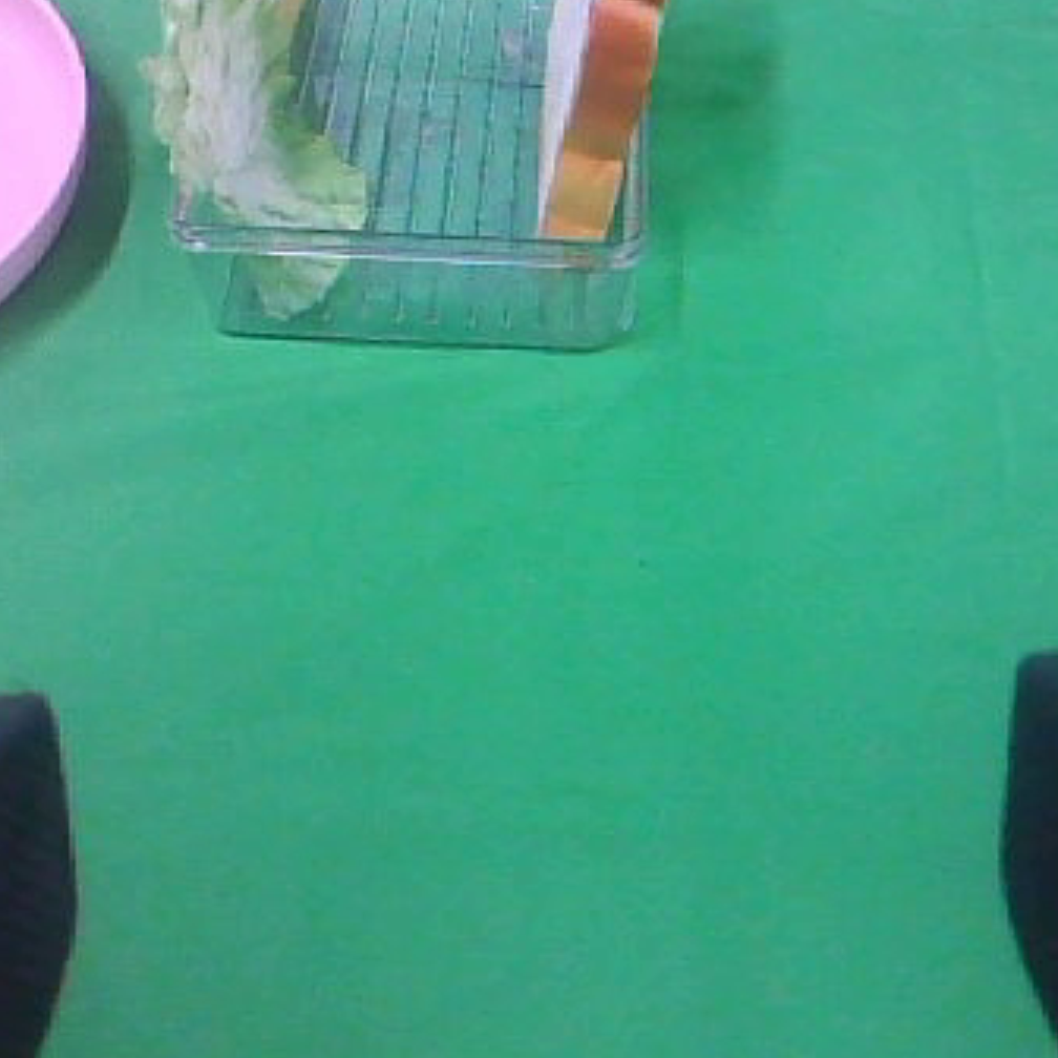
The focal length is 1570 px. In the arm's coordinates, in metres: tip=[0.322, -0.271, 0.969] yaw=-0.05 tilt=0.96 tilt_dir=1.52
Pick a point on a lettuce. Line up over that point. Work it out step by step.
Lettuce: pixel (247, 102)
Spot straight below the gripper: below the picture
Error right in the picture ≈ -0.073 m
Error up in the picture ≈ 0.297 m
Picture right, in the arm's axes = (cos(yaw), sin(yaw)) = (cos(-0.05), sin(-0.05)) = (0.999, -0.050)
Picture up, in the arm's axes = (-sin(yaw), cos(yaw)) = (0.050, 0.999)
Move = error right * picture right + error up * picture up = -0.073 * (0.999, -0.050) + 0.297 * (0.050, 0.999) = (-0.058, 0.300) m
New position = tip + move = (0.322, -0.271) + (-0.058, 0.300) = (0.264, 0.029) m
Length of the move = sqrt((-0.058)^2 + 0.300^2) = 0.306 m
Already lined up (within 0.02 m)? 0.306 >= 0.02, so no
